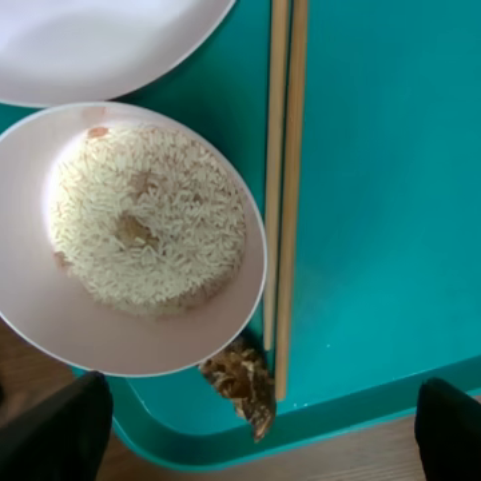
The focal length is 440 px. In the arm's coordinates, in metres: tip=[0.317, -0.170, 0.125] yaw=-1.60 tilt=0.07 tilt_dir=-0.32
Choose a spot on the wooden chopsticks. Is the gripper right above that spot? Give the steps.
Wooden chopsticks: at (285, 187)
Where the gripper would land: (260, 242)
Gap right in the picture ≈ 0.012 m
Gap up in the picture ≈ 0.012 m
Picture right, in the arm's axes = (cos(yaw), sin(yaw)) = (cos(-1.60), sin(-1.60)) = (-0.029, -1.000)
Picture up, in the arm's axes = (-sin(yaw), cos(yaw)) = (1.000, -0.029)
Move = gap right × picture right + gap up × picture up = 0.012 × (-0.029, -1.000) + 0.012 × (1.000, -0.029) = (0.012, -0.012) m
Goal = tip + move = (0.317, -0.170) + (0.012, -0.012) = (0.329, -0.182) m
Distance to move = √(0.012² + (-0.012)²) = 0.017 m
Lined up (within 0.02 m)? 0.017 < 0.02, so yes
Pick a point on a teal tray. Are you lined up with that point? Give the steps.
Teal tray: at (465, 201)
Where the gripper would land: (260, 242)
Gap right in the picture ≈ 0.103 m
Gap up in the picture ≈ 0.006 m
Picture right, in the arm's axes = (cos(yaw), sin(yaw)) = (cos(-1.60), sin(-1.60)) = (-0.029, -1.000)
Picture up, in the arm's axes = (-sin(yaw), cos(yaw)) = (1.000, -0.029)
Move = gap right × picture right + gap up × picture up = 0.103 × (-0.029, -1.000) + 0.006 × (1.000, -0.029) = (0.003, -0.103) m
Goal = tip + move = (0.317, -0.170) + (0.003, -0.103) = (0.320, -0.273) m
Distance to move = √(0.003² + (-0.103)²) = 0.103 m
Lined up (within 0.02 m)? 0.103 ≥ 0.02, so no
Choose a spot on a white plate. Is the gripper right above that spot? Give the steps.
White plate: at (38, 47)
Where the gripper would land: (260, 242)
Gap right in the picture ≈ -0.092 m
Gap up in the picture ≈ 0.073 m
Picture right, in the arm's axes = (cos(yaw), sin(yaw)) = (cos(-1.60), sin(-1.60)) = (-0.029, -1.000)
Picture up, in the arm's axes = (-sin(yaw), cos(yaw)) = (1.000, -0.029)
Move = gap right × picture right + gap up × picture up = -0.092 × (-0.029, -1.000) + 0.073 × (1.000, -0.029) = (0.076, 0.090) m
Goal = tip + move = (0.317, -0.170) + (0.076, 0.090) = (0.393, -0.080) m
Distance to move = √(0.076² + 0.090²) = 0.118 m
Lined up (within 0.02 m)? 0.118 ≥ 0.02, so no
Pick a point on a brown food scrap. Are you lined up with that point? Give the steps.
Brown food scrap: at (243, 385)
Where the gripper would land: (260, 242)
Gap right in the picture ≈ -0.008 m
Gap up in the picture ≈ -0.092 m
Picture right, in the arm's axes = (cos(yaw), sin(yaw)) = (cos(-1.60), sin(-1.60)) = (-0.029, -1.000)
Picture up, in the arm's axes = (-sin(yaw), cos(yaw)) = (1.000, -0.029)
Move = gap right × picture right + gap up × picture up = -0.008 × (-0.029, -1.000) + (-0.092) × (1.000, -0.029) = (-0.092, 0.011) m
Goal = tip + move = (0.317, -0.170) + (-0.092, 0.011) = (0.225, -0.159) m
Distance to move = √((-0.092)² + 0.011²) = 0.093 m
Lined up (within 0.02 m)? 0.093 ≥ 0.02, so no
